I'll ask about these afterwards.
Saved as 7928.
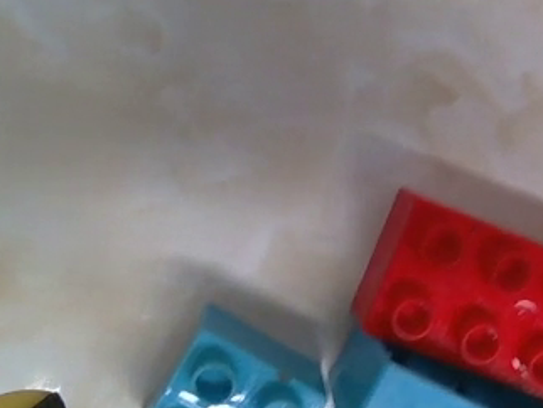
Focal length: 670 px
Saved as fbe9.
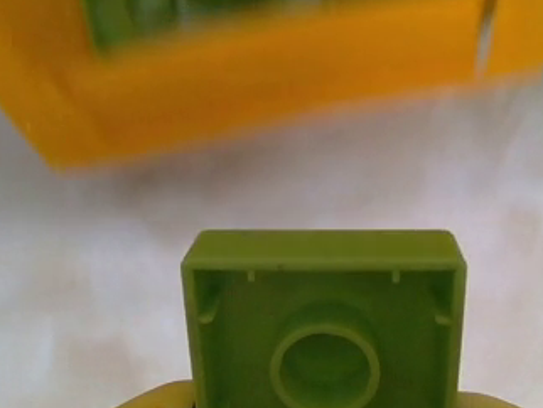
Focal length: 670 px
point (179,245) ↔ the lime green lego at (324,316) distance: 11.5 cm.
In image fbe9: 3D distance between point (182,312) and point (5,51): 8.8 cm.
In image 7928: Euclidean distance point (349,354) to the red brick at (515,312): 3.8 cm.
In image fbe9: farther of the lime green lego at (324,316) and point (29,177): Point (29,177).
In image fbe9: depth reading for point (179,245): 18.9 cm.
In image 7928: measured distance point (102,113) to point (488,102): 9.0 cm.
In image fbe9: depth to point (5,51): 13.1 cm.
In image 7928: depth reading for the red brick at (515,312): 14.0 cm.
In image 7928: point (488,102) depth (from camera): 15.4 cm.
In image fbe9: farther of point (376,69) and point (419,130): Point (419,130).
